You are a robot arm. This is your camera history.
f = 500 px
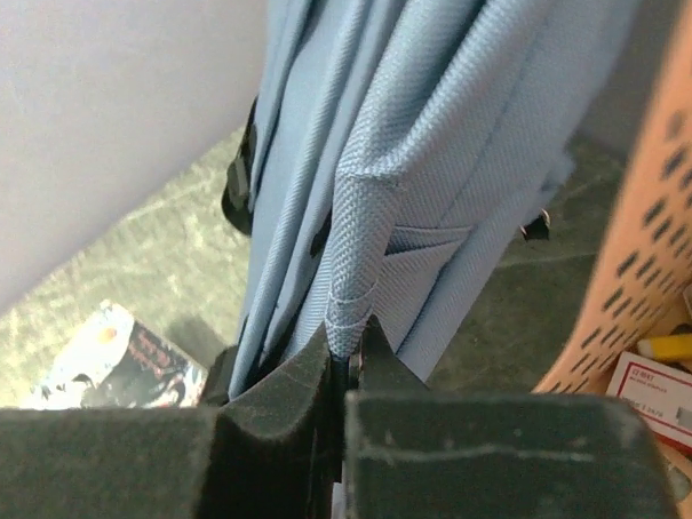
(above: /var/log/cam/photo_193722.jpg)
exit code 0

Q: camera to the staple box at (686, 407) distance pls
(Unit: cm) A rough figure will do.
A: 25 cm
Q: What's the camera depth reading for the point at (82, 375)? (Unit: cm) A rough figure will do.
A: 39 cm
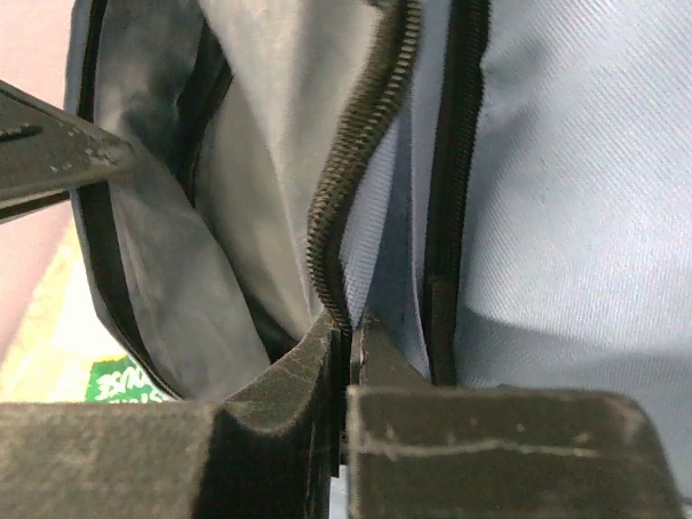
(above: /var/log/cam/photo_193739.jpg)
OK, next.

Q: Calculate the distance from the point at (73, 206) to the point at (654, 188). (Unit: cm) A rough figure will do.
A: 22 cm
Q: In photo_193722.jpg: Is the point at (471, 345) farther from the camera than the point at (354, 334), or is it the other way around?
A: The point at (471, 345)
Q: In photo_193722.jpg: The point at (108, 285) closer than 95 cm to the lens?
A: Yes
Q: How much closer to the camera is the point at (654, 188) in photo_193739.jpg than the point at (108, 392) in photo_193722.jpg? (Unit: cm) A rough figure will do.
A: 26 cm
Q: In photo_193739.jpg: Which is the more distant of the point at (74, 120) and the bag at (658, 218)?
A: The point at (74, 120)
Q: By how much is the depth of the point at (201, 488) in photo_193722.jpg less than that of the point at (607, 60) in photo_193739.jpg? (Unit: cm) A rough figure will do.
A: 9 cm
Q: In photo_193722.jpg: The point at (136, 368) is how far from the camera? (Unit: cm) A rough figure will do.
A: 38 cm
